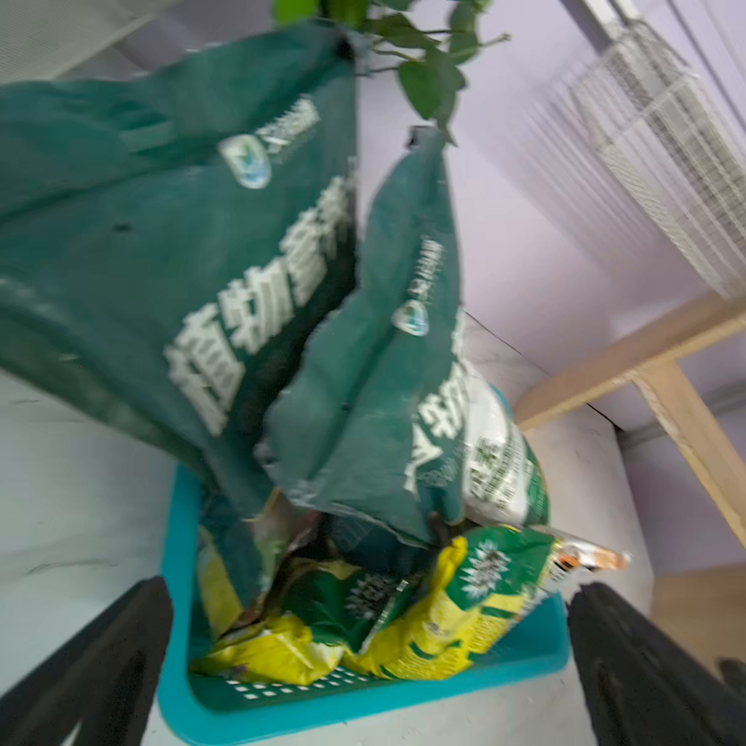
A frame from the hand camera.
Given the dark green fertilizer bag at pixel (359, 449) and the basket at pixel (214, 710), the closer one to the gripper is the dark green fertilizer bag.
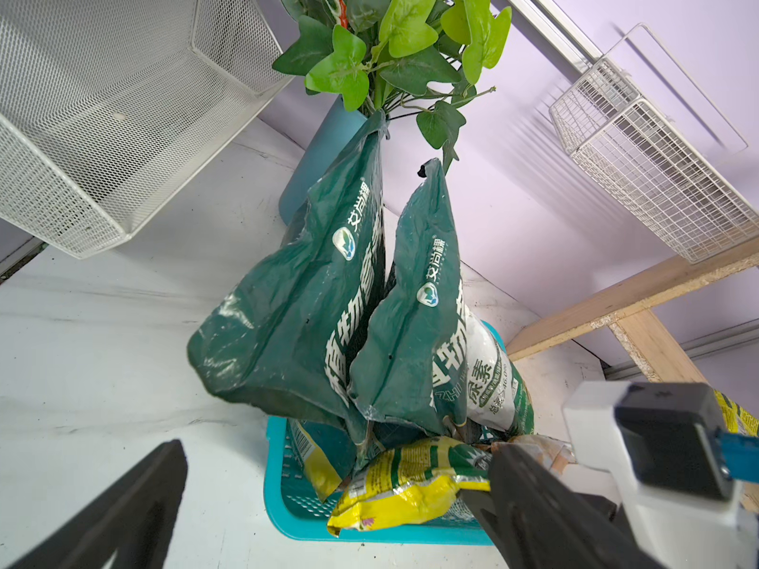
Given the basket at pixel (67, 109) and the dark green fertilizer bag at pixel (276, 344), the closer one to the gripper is the dark green fertilizer bag.
